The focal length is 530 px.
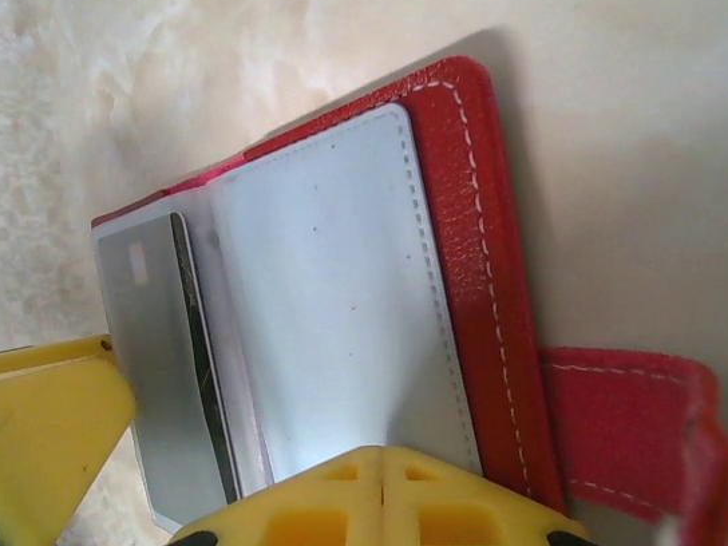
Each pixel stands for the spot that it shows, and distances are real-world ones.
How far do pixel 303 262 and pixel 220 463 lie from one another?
0.07m

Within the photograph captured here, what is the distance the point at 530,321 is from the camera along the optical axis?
71 mm

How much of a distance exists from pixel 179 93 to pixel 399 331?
0.09 meters

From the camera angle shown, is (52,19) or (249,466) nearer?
(249,466)

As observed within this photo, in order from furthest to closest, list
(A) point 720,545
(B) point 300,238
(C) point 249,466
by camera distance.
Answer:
(C) point 249,466
(B) point 300,238
(A) point 720,545

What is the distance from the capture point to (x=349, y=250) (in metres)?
0.09

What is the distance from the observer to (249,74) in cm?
11.2

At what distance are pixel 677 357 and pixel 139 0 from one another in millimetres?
151

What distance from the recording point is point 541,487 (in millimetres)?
72

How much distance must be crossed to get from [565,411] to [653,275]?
0.02 meters

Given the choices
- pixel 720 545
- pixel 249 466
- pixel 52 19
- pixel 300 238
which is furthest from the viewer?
pixel 52 19

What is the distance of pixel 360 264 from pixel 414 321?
14 millimetres

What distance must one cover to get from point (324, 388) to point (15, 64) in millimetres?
230

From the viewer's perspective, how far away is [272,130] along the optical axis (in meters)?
0.11

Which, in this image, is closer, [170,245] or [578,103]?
[578,103]

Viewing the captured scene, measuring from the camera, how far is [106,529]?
275mm

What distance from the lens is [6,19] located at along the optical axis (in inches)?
9.19

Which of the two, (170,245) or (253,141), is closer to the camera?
(253,141)

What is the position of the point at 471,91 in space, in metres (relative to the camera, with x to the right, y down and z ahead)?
(0.014, -0.024, 0.070)

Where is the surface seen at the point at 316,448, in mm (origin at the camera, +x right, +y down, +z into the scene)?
(-10, 35, 106)

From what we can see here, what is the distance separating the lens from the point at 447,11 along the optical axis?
0.07m

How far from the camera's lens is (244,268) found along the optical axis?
114mm

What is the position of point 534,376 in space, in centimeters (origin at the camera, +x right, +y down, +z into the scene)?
(2.3, 1.4, 7.1)
